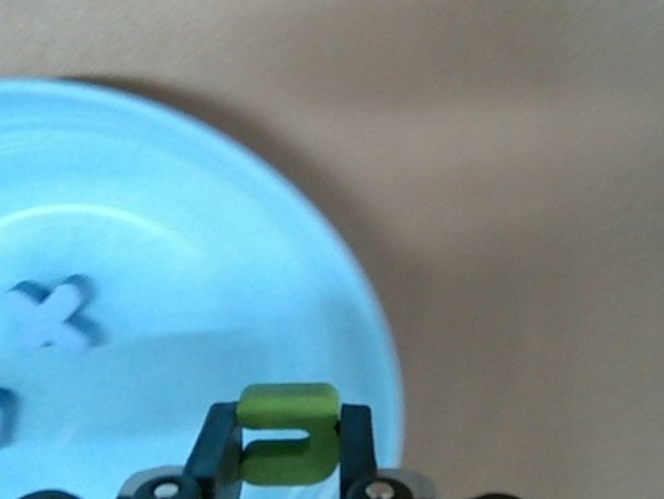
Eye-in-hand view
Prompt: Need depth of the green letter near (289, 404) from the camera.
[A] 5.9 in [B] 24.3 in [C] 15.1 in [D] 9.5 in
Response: [A] 5.9 in

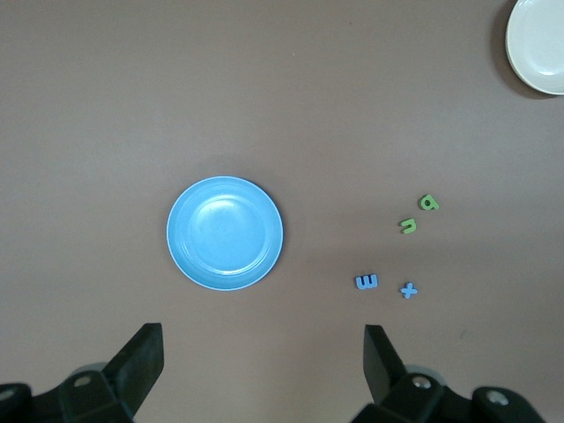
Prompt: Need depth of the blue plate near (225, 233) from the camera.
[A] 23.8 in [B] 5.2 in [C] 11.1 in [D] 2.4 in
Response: [A] 23.8 in

